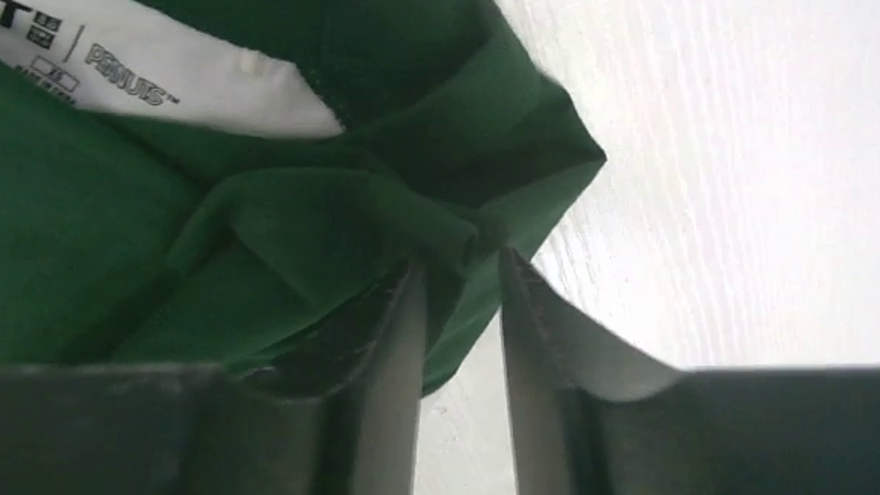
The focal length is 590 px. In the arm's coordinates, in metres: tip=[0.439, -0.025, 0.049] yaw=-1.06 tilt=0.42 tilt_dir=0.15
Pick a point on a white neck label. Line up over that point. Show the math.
White neck label: pixel (127, 88)
Going straight down, the gripper lands at: (461, 261)
Gap right in the image ≈ -0.079 m
Gap up in the image ≈ 0.041 m
Image right, in the arm's axes = (cos(yaw), sin(yaw)) = (cos(-1.06), sin(-1.06)) = (0.489, -0.872)
Image up, in the arm's axes = (-sin(yaw), cos(yaw)) = (0.872, 0.489)
Move = gap right × image right + gap up × image up = -0.079 × (0.489, -0.872) + 0.041 × (0.872, 0.489) = (-0.003, 0.089) m
Target = tip + move = (0.439, -0.025) + (-0.003, 0.089) = (0.436, 0.064) m
Length of the move = √((-0.003)² + 0.089²) = 0.089 m
Lined up before the move (within 0.02 m)? 0.089 ≥ 0.02, so no
